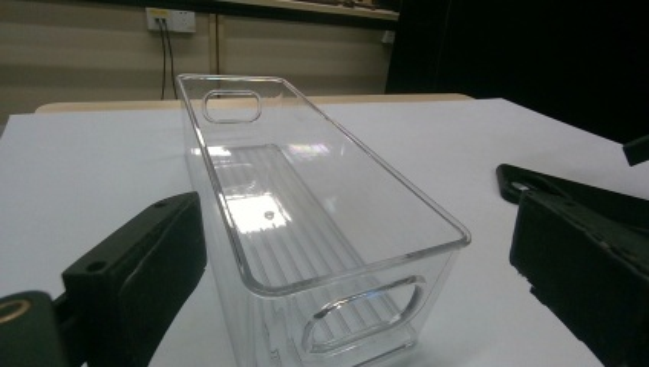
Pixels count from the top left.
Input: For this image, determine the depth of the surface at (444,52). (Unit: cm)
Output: 147.0 cm.
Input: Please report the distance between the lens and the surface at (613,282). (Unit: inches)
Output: 2.5 in.
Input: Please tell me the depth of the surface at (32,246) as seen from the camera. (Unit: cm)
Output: 20.8 cm.
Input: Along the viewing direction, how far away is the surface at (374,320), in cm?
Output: 18.5 cm.
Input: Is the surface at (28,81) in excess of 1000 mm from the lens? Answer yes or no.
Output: Yes.
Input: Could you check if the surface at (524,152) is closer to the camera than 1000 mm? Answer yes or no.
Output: Yes.
